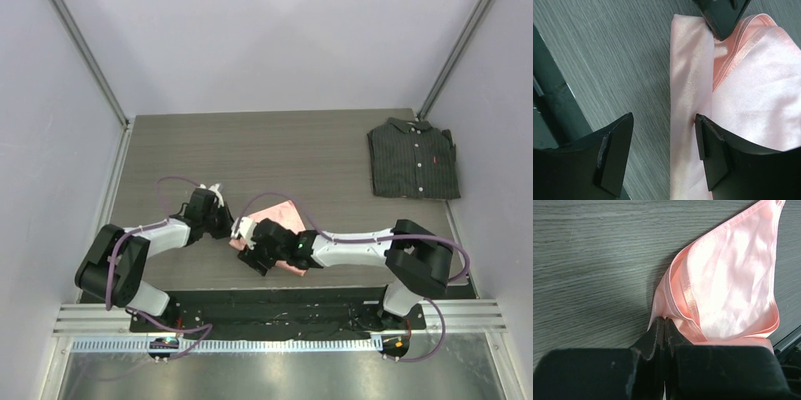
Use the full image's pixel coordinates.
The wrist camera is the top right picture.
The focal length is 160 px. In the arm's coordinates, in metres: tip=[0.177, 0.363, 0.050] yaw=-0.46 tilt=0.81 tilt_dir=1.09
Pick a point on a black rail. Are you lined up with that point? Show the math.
Black rail: pixel (552, 100)
Where the gripper would land, going straight down: (664, 113)
Error right in the image ≈ -0.132 m
Error up in the image ≈ 0.014 m
Image right, in the arm's axes = (cos(yaw), sin(yaw)) = (cos(-0.46), sin(-0.46)) = (0.896, -0.444)
Image up, in the arm's axes = (-sin(yaw), cos(yaw)) = (0.444, 0.896)
Move = error right × image right + error up × image up = -0.132 × (0.896, -0.444) + 0.014 × (0.444, 0.896) = (-0.112, 0.071) m
Goal = tip + move = (0.177, 0.363) + (-0.112, 0.071) = (0.065, 0.434) m
Length of the move = √((-0.112)² + 0.071²) = 0.133 m
Lined up (within 0.02 m)? 0.133 ≥ 0.02, so no
